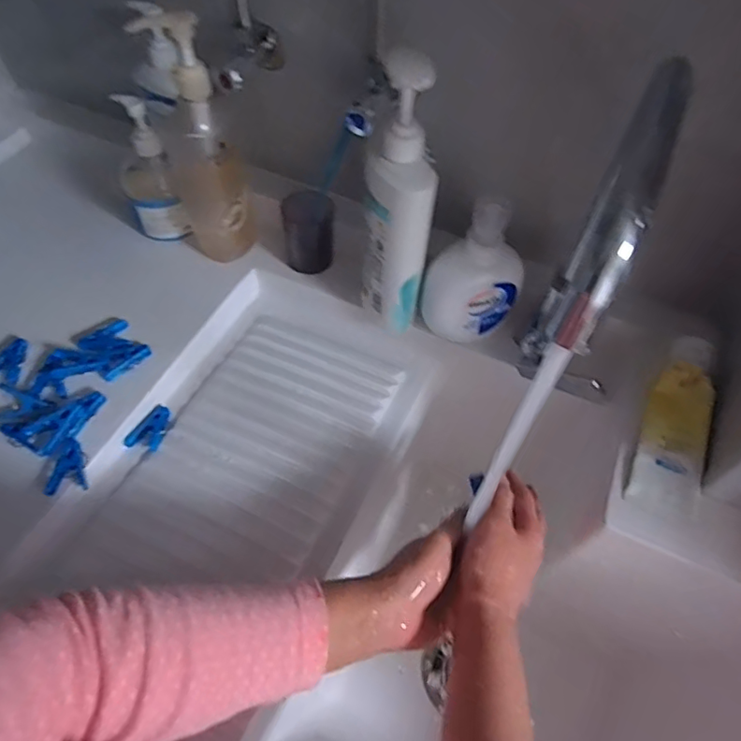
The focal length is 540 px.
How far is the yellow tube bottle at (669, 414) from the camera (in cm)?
51.2
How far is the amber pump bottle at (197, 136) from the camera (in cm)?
58.9
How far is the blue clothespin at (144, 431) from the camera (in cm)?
56.7
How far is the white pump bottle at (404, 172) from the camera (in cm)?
52.6
